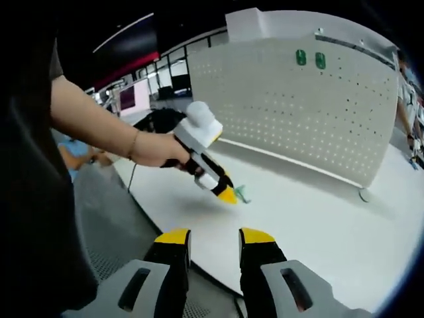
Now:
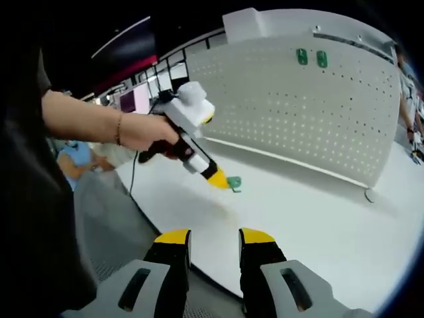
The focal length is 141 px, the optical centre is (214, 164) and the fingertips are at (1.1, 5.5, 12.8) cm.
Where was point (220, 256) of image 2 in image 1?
[218, 253]
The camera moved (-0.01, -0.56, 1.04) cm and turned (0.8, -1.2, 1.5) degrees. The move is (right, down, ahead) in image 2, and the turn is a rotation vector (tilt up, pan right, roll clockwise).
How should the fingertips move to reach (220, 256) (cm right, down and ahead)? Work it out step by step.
In image 1: (218, 253)
Lens distortion: too large to triangulate
Estimated depth ≈ 21.1 cm
Right of the camera ≈ 1.0 cm
Down from the camera ≈ 16.5 cm
From the fingertips = (right, down, depth) − fingertips = (1.0, 16.5, 21.1) − (1.1, 5.5, 12.8) = (-0.1, 11.0, 8.3) cm
Would the fingertips close on that exact spot? no
